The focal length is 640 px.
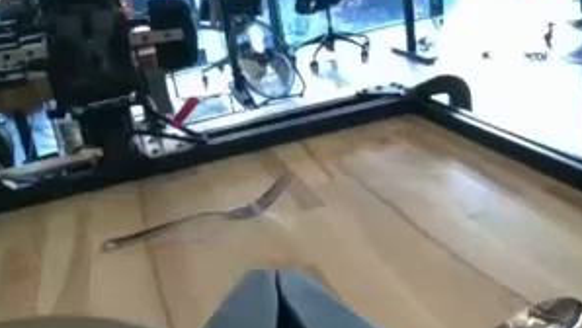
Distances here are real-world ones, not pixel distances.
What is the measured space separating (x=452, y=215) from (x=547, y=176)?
106mm

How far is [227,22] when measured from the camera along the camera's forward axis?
14.146 feet

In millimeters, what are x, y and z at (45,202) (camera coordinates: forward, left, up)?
(719, 287, -44)

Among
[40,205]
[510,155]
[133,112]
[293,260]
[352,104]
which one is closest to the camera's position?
[293,260]

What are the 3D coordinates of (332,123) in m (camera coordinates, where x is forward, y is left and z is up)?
(0.798, -0.049, 0.048)

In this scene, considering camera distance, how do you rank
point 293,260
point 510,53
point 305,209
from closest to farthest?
point 293,260 < point 305,209 < point 510,53

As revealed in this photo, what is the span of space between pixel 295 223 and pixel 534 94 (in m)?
3.310

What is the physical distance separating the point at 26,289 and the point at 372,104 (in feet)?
1.557

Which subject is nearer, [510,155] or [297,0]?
[510,155]

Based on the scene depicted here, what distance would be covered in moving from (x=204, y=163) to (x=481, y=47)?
4.125m

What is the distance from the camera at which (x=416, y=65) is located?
4.321 m

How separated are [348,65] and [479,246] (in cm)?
419.2

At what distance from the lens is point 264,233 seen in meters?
0.555

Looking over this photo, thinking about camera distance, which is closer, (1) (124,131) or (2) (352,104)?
(1) (124,131)

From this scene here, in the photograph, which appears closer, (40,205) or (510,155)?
(510,155)

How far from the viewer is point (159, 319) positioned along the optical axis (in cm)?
44.5

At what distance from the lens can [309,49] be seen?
185.66 inches

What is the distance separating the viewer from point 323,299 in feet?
0.302

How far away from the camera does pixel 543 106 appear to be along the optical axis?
3.354 meters

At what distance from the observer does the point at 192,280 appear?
19.49 inches

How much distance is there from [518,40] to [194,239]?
14.127 feet

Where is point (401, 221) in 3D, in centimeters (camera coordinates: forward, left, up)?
(53.7, -8.9, -4.8)

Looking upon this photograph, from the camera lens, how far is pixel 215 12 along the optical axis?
4.366m
